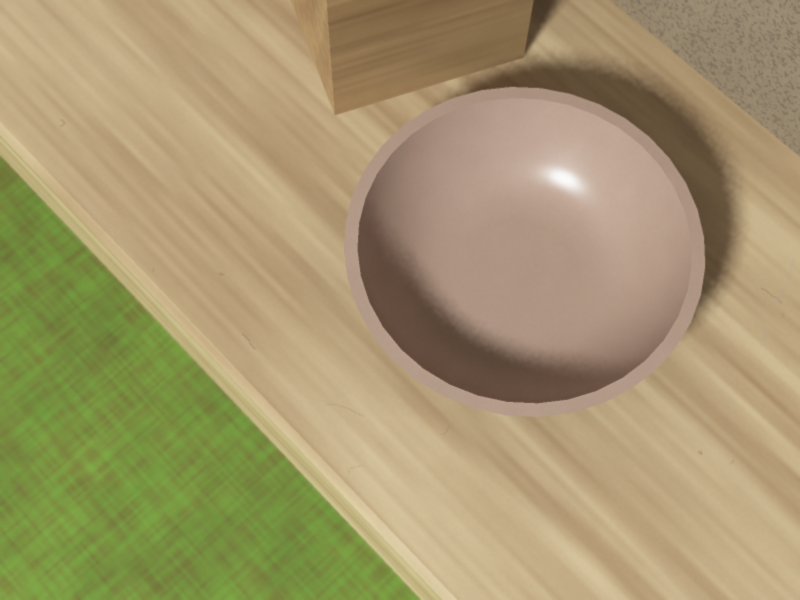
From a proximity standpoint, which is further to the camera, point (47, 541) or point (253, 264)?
point (47, 541)

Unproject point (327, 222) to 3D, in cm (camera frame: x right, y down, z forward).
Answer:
(-1.8, -1.9, 33.1)

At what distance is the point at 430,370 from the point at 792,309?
91mm

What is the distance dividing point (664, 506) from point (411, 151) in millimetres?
100

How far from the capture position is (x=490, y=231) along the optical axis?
32.6 centimetres

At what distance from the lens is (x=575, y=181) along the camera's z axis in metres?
0.33

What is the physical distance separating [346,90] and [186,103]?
0.04m

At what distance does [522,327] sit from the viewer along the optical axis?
1.040 feet

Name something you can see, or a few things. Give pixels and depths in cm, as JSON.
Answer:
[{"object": "bowl", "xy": [524, 251], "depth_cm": 32.4}]

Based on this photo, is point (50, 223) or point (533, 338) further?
point (50, 223)

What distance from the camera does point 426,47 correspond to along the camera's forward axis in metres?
0.33

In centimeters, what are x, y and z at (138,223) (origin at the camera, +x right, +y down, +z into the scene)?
(-6.4, -1.9, 33.1)

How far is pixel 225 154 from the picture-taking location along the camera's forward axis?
338 mm

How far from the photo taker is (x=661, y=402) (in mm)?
315

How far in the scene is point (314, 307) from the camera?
12.71 inches

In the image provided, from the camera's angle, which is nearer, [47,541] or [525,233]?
[525,233]

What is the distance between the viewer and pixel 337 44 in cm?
31.3

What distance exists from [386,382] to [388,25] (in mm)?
83
